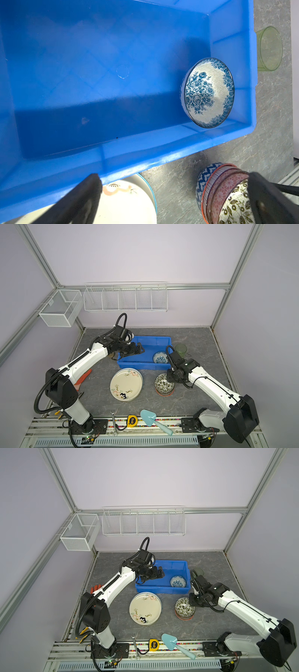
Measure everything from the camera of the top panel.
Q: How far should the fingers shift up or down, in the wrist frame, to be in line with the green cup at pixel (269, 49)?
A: Up: 3.8 cm.
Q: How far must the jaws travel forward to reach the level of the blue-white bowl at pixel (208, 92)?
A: 22.1 cm.
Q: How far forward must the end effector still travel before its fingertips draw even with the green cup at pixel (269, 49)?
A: 24.1 cm.
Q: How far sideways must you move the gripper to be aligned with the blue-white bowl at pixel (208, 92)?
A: Right: 8.1 cm.
